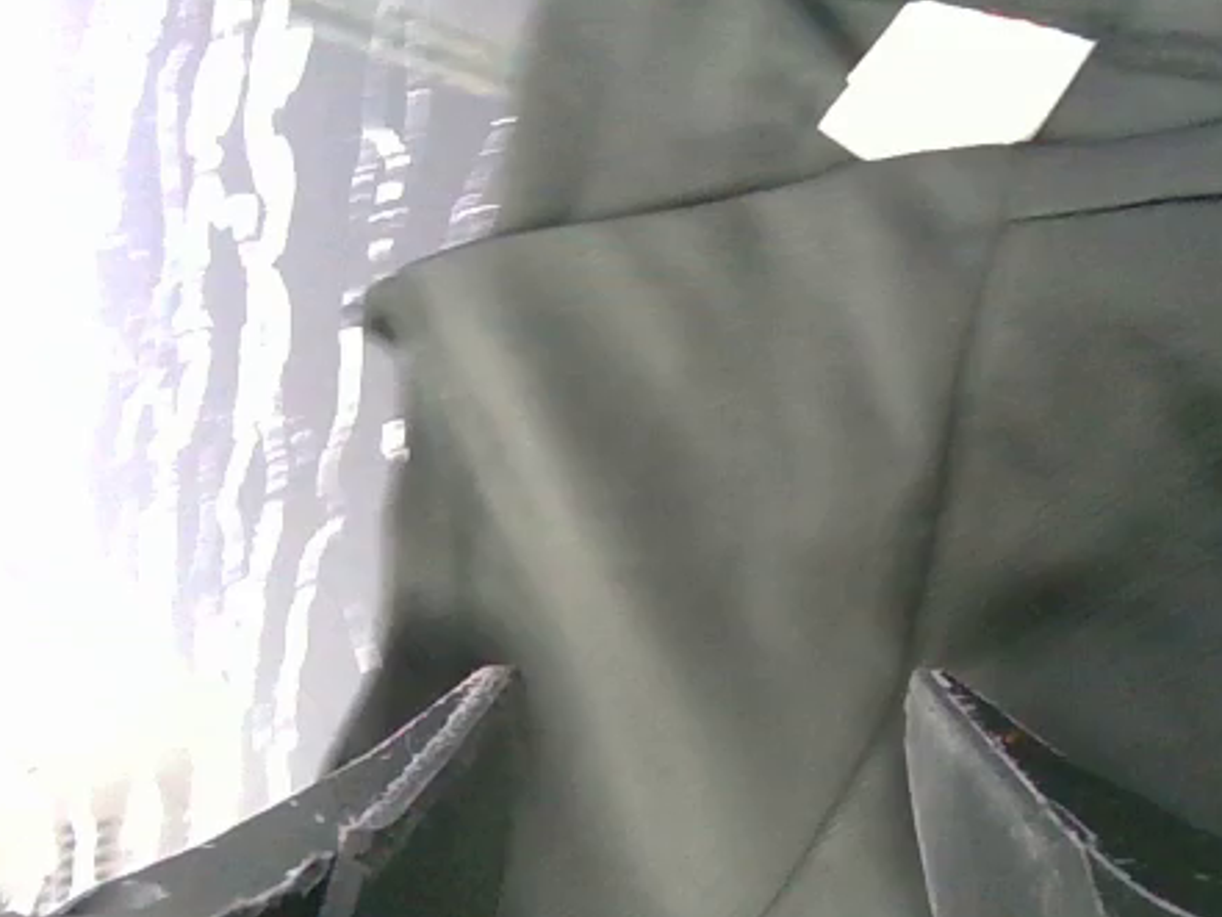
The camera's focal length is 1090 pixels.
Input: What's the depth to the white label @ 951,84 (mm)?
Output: 161 mm
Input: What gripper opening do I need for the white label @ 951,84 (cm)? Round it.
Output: 2 cm
